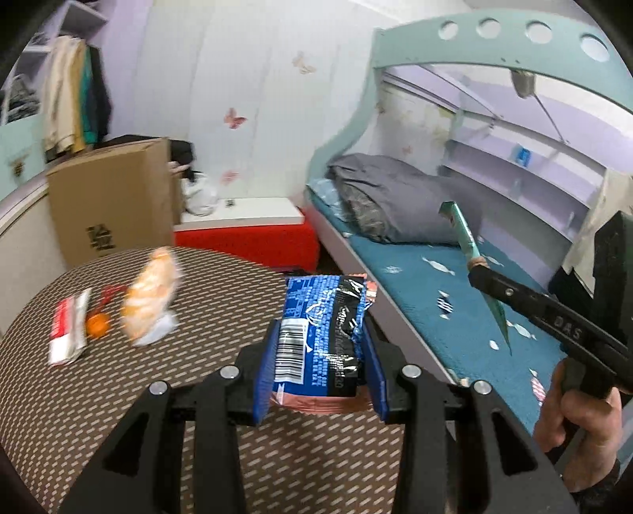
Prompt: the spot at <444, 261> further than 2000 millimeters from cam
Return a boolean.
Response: false

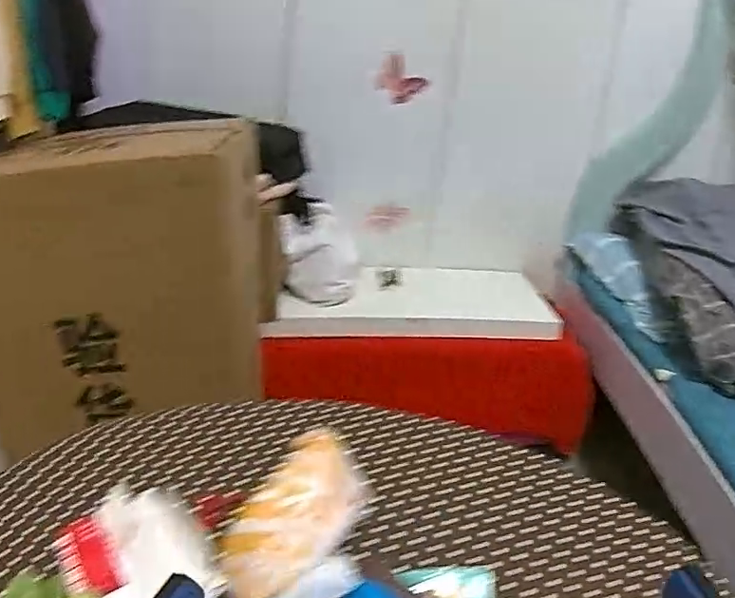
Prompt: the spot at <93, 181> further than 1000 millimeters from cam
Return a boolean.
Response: false

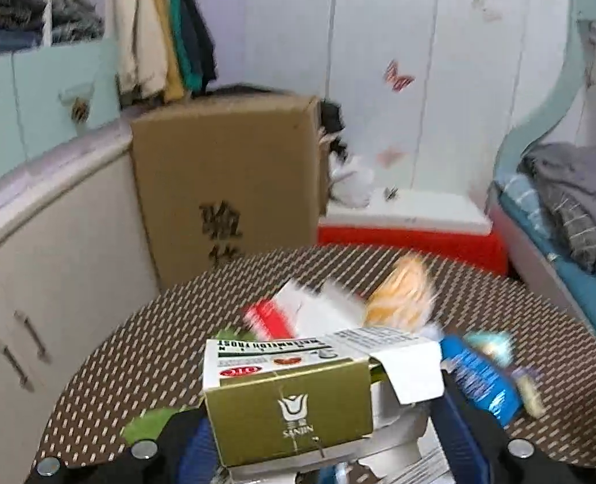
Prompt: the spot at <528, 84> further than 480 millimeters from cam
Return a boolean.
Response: true

